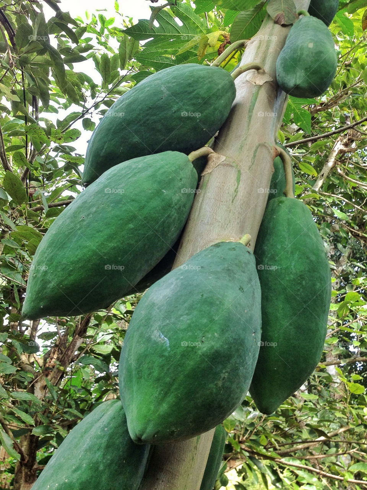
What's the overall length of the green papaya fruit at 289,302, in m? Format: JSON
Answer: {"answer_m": 0.275}
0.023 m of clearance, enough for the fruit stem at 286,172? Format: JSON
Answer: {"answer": true}
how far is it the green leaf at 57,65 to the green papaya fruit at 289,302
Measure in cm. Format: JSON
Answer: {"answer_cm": 78.1}
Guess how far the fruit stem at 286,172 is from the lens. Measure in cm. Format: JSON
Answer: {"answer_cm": 93.0}
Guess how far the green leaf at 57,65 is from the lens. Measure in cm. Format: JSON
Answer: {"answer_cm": 132.5}
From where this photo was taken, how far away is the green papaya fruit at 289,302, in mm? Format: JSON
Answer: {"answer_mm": 823}
